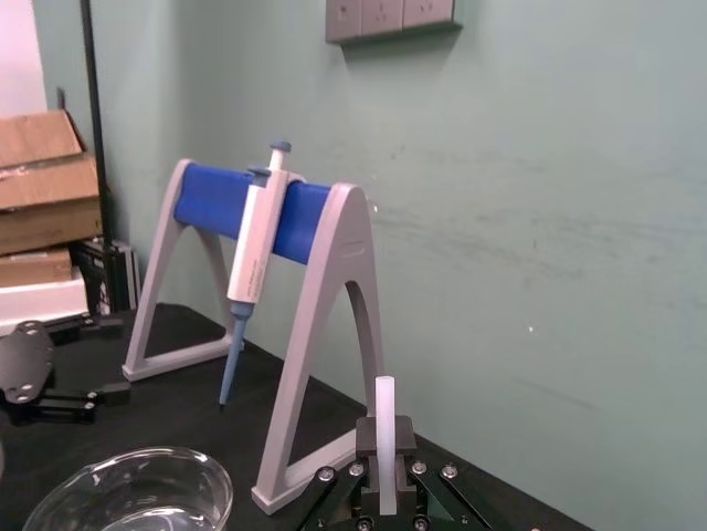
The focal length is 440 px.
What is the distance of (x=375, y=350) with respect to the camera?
0.428 m

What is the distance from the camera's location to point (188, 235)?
4.492ft

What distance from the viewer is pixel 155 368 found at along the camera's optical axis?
558 mm

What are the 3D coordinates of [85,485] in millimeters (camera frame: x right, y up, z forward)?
(-152, -119, 241)

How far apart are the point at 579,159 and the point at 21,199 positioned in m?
1.638

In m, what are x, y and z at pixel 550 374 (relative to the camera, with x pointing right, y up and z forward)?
(0.283, -0.149, 0.635)

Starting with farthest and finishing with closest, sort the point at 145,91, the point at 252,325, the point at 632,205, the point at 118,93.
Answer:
the point at 118,93 → the point at 145,91 → the point at 252,325 → the point at 632,205

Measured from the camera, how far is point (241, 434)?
1.515 feet

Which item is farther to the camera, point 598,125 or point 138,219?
point 138,219

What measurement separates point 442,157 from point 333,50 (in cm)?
31.6

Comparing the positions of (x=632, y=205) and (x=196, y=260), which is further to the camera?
(x=196, y=260)

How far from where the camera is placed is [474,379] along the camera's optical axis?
2.376 feet

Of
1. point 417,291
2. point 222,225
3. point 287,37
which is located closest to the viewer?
point 222,225

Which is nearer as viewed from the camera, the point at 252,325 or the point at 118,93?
the point at 252,325

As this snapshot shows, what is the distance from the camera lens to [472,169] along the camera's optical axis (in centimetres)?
66.6

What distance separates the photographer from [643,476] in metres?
0.574

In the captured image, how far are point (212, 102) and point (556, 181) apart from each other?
0.879 meters

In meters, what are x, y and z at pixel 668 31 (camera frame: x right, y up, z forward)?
(0.348, 0.269, 0.483)

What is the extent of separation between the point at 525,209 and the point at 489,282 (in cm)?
12.4

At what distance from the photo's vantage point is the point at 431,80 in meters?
0.686

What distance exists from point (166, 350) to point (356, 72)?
22.45 inches

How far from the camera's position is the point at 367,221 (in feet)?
1.208

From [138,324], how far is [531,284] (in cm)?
53.7
